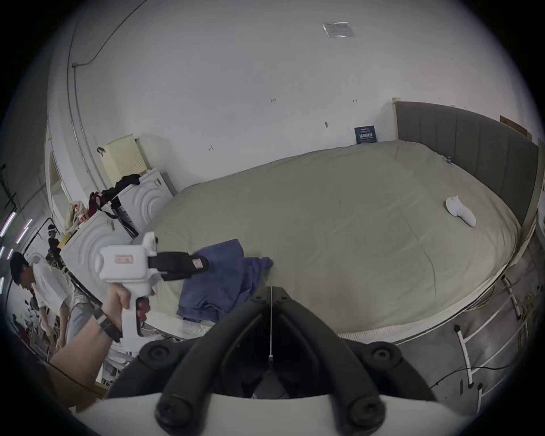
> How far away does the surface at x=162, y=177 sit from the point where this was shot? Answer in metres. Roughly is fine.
1.45
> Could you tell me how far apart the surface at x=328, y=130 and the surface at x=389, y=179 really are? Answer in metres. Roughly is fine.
0.75
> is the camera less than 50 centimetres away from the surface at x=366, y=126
No.
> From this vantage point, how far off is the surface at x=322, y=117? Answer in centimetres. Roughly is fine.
101
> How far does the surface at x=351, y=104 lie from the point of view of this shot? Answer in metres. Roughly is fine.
0.91
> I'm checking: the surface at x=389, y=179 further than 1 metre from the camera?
No.
